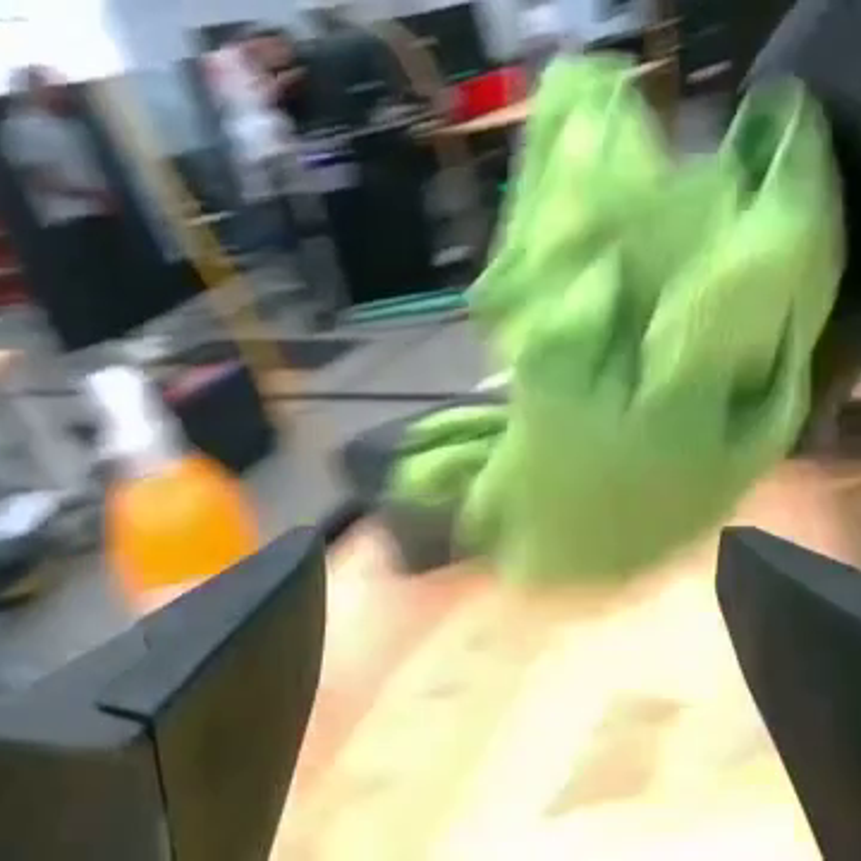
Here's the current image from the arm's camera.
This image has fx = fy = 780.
### With x growing to the right, is centre_x minus the orange spray bottle at (x=180, y=534)'s x less than zero? Return JSON.
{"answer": "no"}

### From the camera's view, if the gripper moved a little rightward, would the space between it and the orange spray bottle at (x=180, y=534) get larger or smaller? Return JSON.
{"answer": "larger"}

